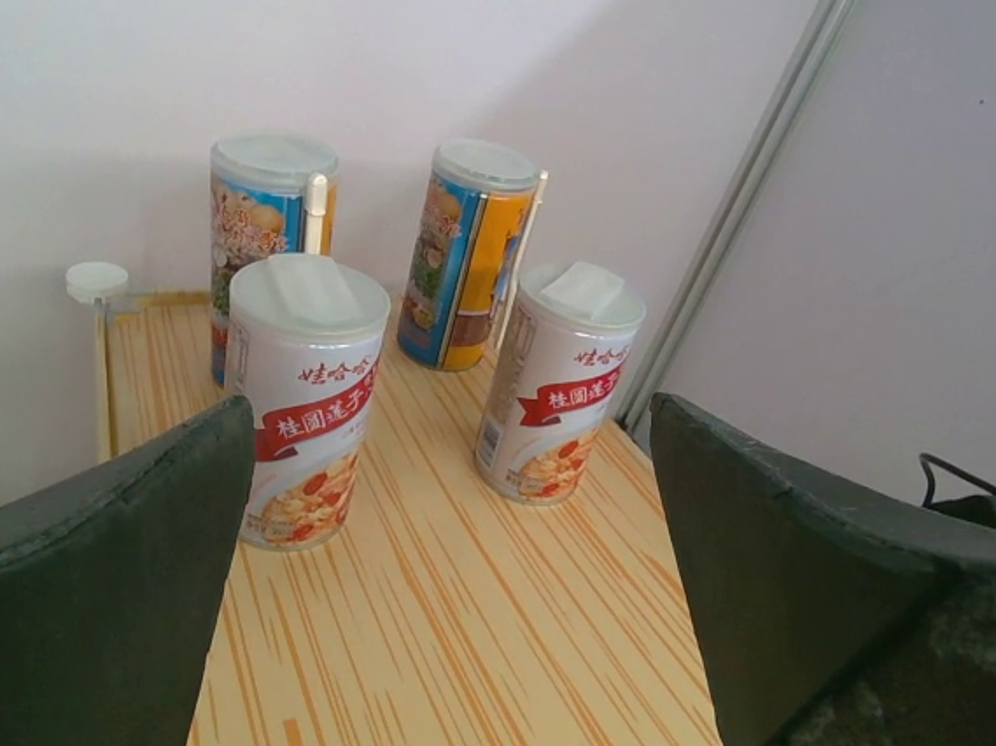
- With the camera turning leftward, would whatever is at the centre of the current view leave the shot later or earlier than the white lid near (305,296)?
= earlier
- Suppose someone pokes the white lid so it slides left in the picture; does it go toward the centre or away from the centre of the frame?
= away from the centre
